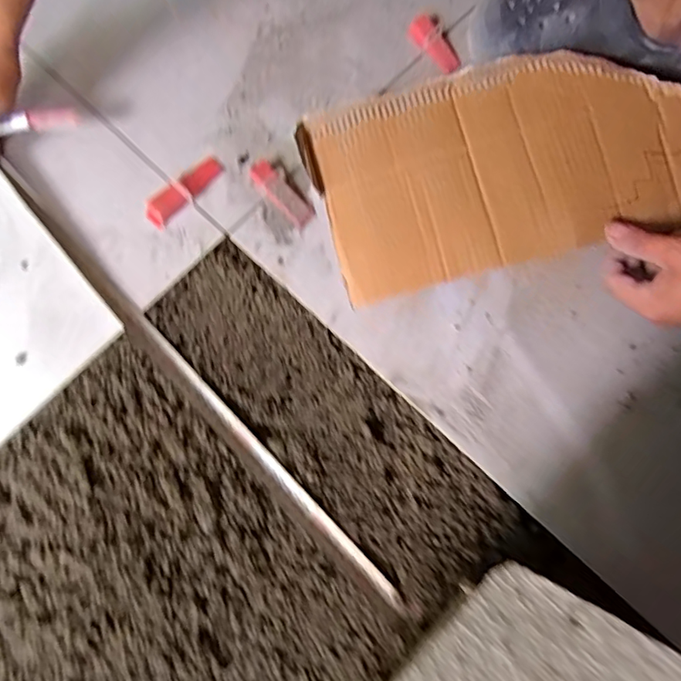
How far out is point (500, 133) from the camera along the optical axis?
0.482m

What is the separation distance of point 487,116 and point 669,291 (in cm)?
22.6

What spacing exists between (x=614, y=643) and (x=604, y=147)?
42.4 cm

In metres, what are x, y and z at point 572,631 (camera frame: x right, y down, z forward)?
(0.093, 0.117, 0.207)

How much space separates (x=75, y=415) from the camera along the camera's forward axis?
0.466m

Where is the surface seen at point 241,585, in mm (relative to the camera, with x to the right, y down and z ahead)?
(-84, 208, 437)

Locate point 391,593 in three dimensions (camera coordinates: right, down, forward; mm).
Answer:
(44, 216, 440)

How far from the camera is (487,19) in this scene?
0.522 m

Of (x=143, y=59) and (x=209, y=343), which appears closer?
(x=209, y=343)

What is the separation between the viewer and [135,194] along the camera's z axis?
20.34 inches

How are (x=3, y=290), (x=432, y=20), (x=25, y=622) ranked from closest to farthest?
(x=25, y=622)
(x=3, y=290)
(x=432, y=20)

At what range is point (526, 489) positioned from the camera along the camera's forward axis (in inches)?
18.04

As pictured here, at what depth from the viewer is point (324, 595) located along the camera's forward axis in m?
0.440

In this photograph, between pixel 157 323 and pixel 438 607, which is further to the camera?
pixel 157 323

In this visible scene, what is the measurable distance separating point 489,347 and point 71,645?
0.441 metres

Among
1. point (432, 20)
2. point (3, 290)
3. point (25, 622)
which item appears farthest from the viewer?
point (432, 20)

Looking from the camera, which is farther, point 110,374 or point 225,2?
point 225,2

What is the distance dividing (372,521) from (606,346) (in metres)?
0.275

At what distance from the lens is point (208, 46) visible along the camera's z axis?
0.568 metres

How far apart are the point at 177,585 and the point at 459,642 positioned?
257 mm

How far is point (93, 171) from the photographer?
532 millimetres

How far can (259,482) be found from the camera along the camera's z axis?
0.456 metres

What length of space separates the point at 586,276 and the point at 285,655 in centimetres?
43.7
